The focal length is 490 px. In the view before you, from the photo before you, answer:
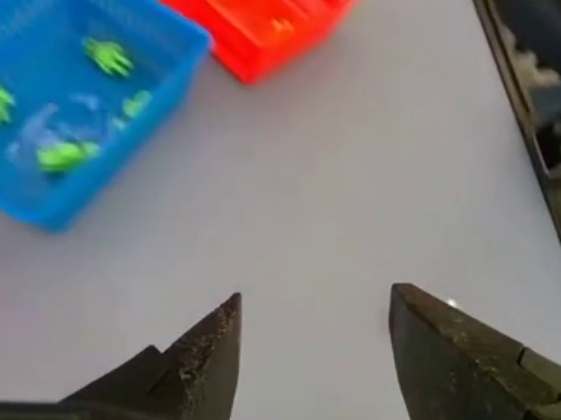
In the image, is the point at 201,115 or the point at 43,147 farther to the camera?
the point at 201,115

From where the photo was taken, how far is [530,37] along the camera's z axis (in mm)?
1058

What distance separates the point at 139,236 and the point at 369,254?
14.4cm

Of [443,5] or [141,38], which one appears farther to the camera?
[443,5]

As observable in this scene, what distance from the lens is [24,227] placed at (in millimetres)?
272

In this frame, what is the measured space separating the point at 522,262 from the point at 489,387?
1.017ft

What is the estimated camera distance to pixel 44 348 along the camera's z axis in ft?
0.81

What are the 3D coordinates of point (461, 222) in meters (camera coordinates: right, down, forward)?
(0.126, 0.009, 0.345)

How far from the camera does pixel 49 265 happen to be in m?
0.27

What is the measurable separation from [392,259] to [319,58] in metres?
0.17

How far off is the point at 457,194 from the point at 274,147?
5.32 inches

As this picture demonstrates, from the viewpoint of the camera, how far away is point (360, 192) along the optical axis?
1.100 ft

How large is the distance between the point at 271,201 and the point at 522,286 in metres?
0.18

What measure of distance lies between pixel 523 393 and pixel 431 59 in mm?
388

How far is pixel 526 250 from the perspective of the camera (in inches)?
13.68

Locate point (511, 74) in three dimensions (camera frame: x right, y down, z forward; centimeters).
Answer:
(19.4, -11.4, 42.1)

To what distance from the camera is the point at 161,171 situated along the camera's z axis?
1.006ft

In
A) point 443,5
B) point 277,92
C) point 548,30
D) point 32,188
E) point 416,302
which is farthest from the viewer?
point 548,30

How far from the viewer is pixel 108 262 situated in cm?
27.4

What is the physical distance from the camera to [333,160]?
341mm

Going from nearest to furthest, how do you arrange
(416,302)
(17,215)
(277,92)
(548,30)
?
1. (416,302)
2. (17,215)
3. (277,92)
4. (548,30)

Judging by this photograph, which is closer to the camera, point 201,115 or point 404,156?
point 201,115

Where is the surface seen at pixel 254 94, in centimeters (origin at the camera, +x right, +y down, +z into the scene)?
(-1.9, -8.2, 35.0)
